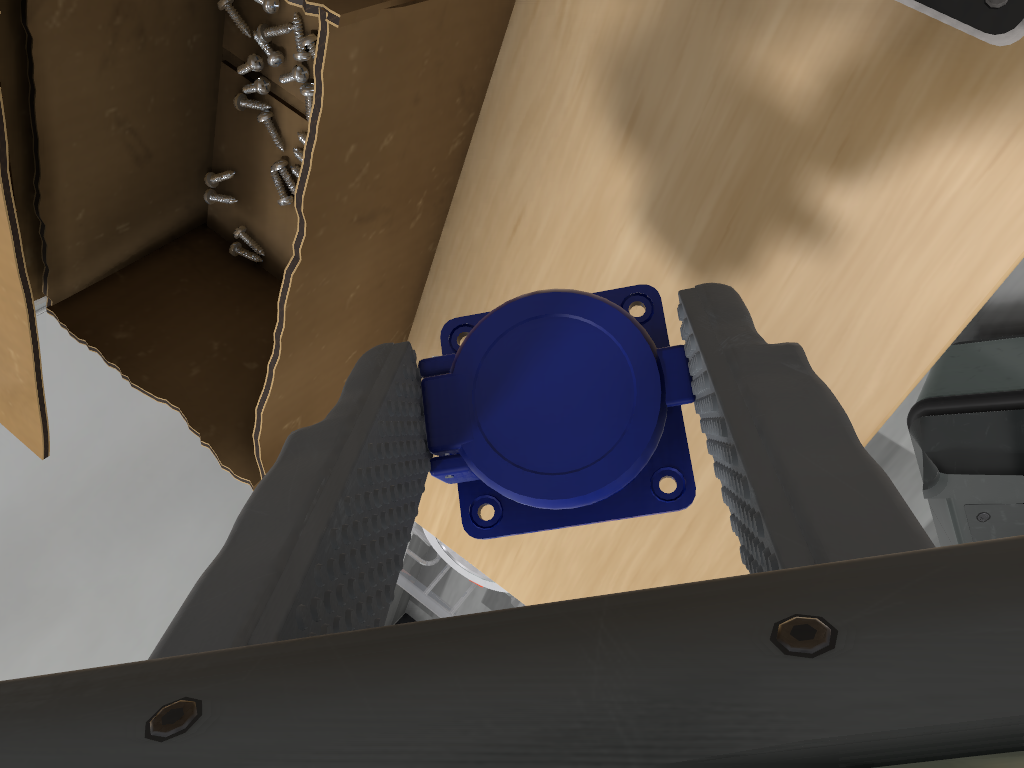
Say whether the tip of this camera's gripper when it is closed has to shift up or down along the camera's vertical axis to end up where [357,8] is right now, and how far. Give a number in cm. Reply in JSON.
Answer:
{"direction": "up", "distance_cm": 7.6}

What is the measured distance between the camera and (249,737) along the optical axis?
2.71 inches

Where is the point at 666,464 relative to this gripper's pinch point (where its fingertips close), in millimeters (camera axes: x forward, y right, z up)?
(1, 24, -20)

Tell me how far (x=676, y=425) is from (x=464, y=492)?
48mm

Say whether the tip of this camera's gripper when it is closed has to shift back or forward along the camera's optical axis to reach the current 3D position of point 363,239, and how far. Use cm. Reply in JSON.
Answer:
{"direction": "forward", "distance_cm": 6.3}

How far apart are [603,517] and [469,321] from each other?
53 millimetres

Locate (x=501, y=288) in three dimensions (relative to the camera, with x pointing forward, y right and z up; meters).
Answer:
(0.292, -0.003, 0.031)

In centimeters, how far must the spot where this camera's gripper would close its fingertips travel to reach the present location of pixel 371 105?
8.1

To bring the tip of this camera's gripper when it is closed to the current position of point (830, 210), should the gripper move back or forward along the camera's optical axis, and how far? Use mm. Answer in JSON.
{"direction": "forward", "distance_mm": 36}

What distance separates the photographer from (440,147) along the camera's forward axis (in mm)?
256

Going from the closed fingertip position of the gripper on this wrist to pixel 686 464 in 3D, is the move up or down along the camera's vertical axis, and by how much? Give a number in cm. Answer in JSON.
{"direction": "down", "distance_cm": 2.0}

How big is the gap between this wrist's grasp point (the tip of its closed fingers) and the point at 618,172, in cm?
8.7

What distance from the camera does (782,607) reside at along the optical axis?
0.07 meters

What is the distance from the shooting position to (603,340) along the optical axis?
178 millimetres

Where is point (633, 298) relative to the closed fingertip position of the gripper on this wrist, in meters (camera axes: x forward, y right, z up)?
(0.011, 0.018, 0.016)

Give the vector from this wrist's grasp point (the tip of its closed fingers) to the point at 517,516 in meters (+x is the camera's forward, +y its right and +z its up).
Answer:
(0.004, -0.007, -0.032)

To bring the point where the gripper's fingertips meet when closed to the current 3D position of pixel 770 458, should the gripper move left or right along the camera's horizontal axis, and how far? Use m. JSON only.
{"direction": "right", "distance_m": 0.024}

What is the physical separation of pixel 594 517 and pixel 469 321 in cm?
5.2

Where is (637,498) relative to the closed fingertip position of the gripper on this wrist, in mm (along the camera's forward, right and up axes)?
(1, 18, -27)

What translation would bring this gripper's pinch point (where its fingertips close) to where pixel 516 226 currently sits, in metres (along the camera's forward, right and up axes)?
(0.091, -0.007, 0.046)
